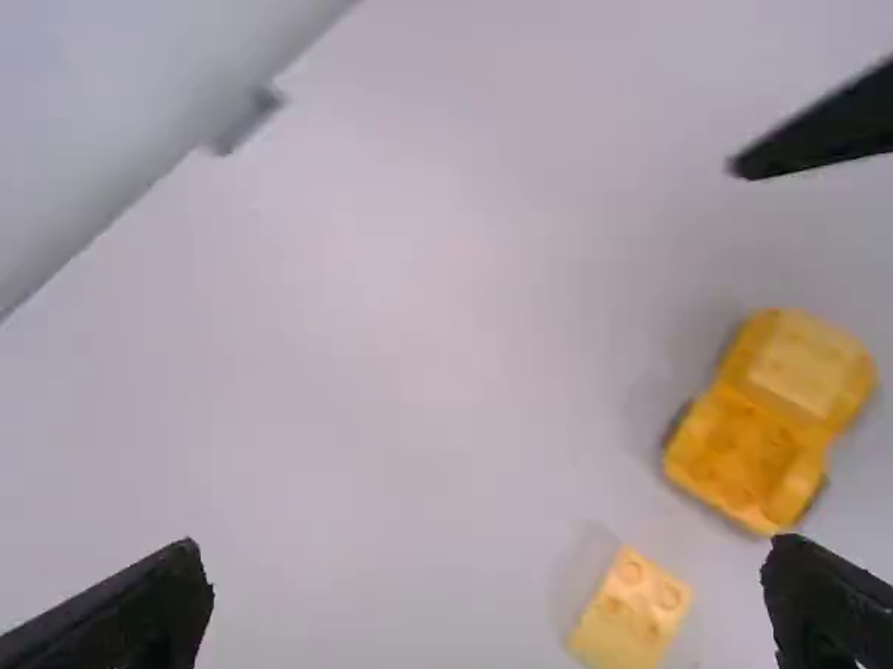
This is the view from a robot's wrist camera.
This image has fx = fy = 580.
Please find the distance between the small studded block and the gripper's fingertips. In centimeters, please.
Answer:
15.2 cm.
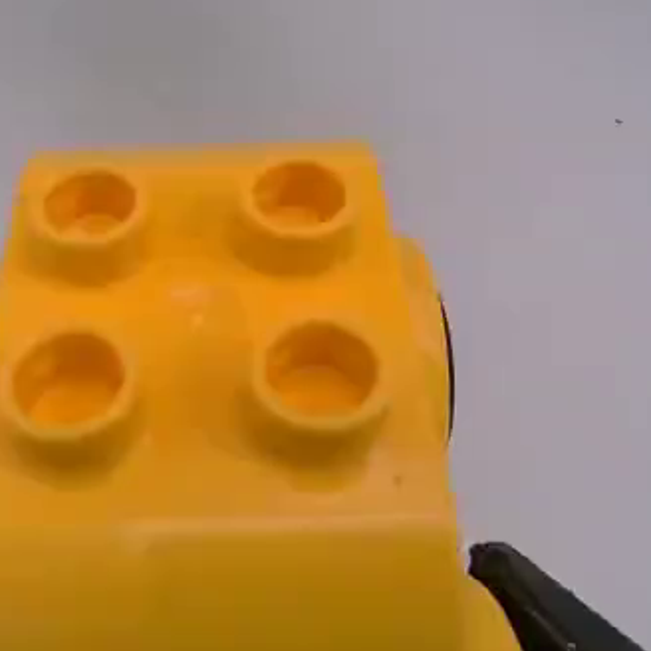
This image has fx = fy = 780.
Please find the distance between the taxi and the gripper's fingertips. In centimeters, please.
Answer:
4.8 cm.
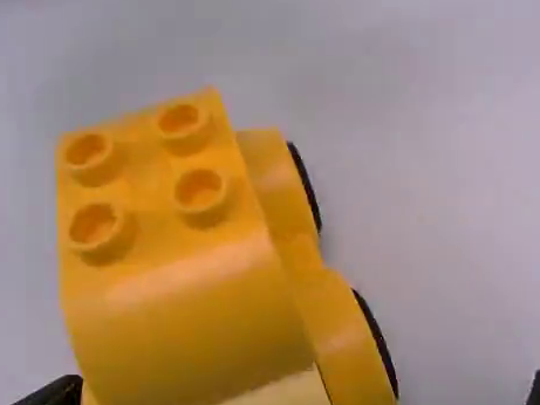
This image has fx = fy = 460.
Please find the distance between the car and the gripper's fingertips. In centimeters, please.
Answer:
4.0 cm.
